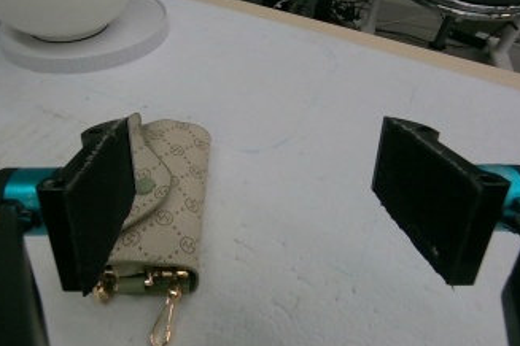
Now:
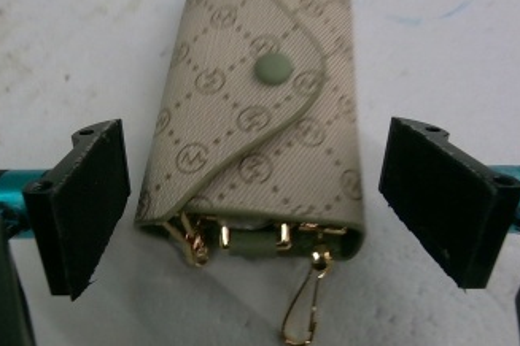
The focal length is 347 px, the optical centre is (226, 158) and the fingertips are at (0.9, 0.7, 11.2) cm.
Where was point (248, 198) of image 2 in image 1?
[125, 253]
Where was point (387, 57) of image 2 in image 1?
[235, 174]
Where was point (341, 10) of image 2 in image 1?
[196, 151]
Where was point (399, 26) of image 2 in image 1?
[245, 155]
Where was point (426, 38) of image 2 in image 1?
[261, 161]
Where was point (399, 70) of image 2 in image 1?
[242, 181]
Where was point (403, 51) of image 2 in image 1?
[245, 170]
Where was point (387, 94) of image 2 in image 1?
[233, 195]
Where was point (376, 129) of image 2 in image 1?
[223, 217]
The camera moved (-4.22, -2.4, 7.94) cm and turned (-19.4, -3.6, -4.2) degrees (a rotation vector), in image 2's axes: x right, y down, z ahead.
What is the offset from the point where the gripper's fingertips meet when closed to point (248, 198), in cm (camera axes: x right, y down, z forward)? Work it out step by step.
Match in image 1: (125, 253)
Lens distortion: small
Corrected for the turn = (125, 253) rotated by (19.4, 3.6, 4.2) degrees = (149, 126)
Disparity in x = 149 - 248 = -99 px
Pixels from centre = 149 - 226 = -77 px
Depth = (focal length · move right - pixels from centre · move ahead) / disparity = (347 · (-4.22) - (-77) · 7.94) / (-99) = (-1464.34 - (-611.38)) / (-99) = -852.96 / (-99) = 8.6 cm
Right of the camera = (x - centre x) · depth / focal length = (248 - 226) · 8.6 / 347 = 0.5 cm
Down from the camera = (y - centre y) · depth / focal length = (198 - 158) · 8.6 / 347 = 1.0 cm
Offset = (right, down, depth) - fingertips = (0.5, 1.0, 8.6) - (0.9, 0.7, 11.2) = (-0.4, 0.3, -2.6) cm
Is that point where the fingertips would close? maybe
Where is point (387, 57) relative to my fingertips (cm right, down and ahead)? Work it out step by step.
Match in image 1: (235, 174)
Lens distortion: small
Corrected for the turn = (235, 174) rotated by (19.4, 3.6, 4.2) degrees = (261, 55)
Disparity in x = 261 - 387 = -126 px
Pixels from centre = 261 - 226 = 35 px
Depth = (focal length · move right - pixels from centre · move ahead) / disparity = (347 · (-4.22) - 35 · 7.94) / (-126) = (-1464.34 - 277.9) / (-126) = -1742.24 / (-126) = 13.8 cm
Right of the camera = (x - centre x) · depth / focal length = (387 - 226) · 13.8 / 347 = 6.4 cm
Down from the camera = (y - centre y) · depth / focal length = (57 - 158) · 13.8 / 347 = -4.0 cm
Offset = (right, down, depth) - fingertips = (6.4, -4.0, 13.8) - (0.9, 0.7, 11.2) = (5.5, -4.7, 2.6) cm
Is that point where the fingertips would close? no
